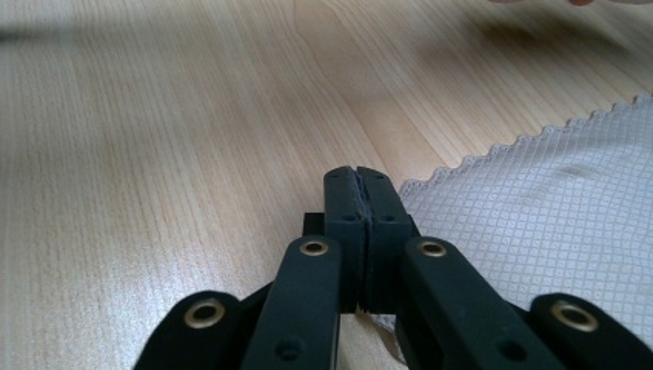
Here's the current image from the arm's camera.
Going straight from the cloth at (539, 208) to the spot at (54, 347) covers 0.16m.
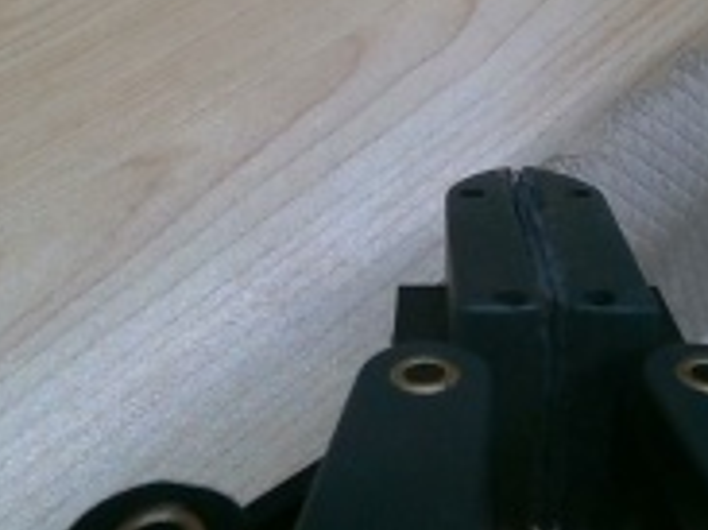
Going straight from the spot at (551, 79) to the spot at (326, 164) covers 0.05m.
